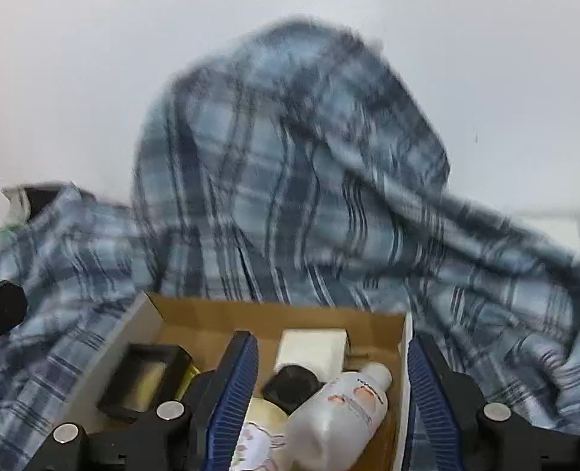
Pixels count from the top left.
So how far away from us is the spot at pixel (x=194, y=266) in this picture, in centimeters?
32.3 cm

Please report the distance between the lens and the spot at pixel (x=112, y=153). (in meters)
0.495 m

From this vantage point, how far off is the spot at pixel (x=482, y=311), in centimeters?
24.0 cm

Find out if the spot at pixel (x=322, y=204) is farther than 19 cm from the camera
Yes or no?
yes

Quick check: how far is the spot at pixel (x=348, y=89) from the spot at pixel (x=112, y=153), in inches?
15.7 in

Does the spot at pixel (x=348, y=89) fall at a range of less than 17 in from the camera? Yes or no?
yes

